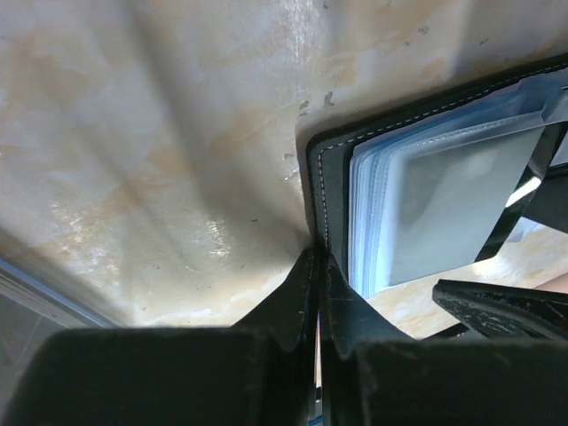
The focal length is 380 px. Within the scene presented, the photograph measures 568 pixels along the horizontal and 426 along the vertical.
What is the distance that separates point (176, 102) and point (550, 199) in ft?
0.448

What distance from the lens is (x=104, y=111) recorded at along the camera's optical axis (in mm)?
80

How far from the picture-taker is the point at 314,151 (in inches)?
4.16

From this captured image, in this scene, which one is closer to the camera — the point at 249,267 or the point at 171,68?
the point at 171,68

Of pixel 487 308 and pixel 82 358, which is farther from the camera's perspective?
pixel 487 308

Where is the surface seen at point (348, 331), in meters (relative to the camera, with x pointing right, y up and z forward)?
(0.013, -0.023, 0.074)

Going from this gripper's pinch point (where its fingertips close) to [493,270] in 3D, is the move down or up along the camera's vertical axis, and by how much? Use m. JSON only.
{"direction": "down", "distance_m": 0.020}

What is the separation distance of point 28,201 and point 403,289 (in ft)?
0.592

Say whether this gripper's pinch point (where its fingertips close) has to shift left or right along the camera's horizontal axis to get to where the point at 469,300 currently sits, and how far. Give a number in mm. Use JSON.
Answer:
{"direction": "right", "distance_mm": 47}

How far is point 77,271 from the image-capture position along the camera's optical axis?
0.111 m

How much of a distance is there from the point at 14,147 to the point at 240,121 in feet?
0.149

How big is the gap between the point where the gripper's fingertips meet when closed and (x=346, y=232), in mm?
22

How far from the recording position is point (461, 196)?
0.133m

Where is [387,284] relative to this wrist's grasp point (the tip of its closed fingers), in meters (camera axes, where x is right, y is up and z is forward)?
(0.033, -0.013, 0.019)

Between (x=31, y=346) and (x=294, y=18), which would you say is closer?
(x=294, y=18)

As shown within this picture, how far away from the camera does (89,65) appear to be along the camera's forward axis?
73mm

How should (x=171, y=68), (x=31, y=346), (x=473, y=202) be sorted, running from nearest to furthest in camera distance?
(x=171, y=68) < (x=31, y=346) < (x=473, y=202)

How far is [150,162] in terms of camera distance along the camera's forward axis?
0.304 feet

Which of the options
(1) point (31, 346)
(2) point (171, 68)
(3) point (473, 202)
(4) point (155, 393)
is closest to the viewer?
(4) point (155, 393)

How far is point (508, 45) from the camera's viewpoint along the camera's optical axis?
103 mm

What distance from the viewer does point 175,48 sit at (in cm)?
7.5

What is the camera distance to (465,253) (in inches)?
6.49

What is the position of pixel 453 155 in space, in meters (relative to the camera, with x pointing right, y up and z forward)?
(0.054, 0.018, 0.117)

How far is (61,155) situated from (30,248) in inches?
1.19

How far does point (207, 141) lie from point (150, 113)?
0.015 meters

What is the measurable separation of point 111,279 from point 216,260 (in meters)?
0.031

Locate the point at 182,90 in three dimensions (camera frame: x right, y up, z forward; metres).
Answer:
(-0.021, 0.026, 0.082)
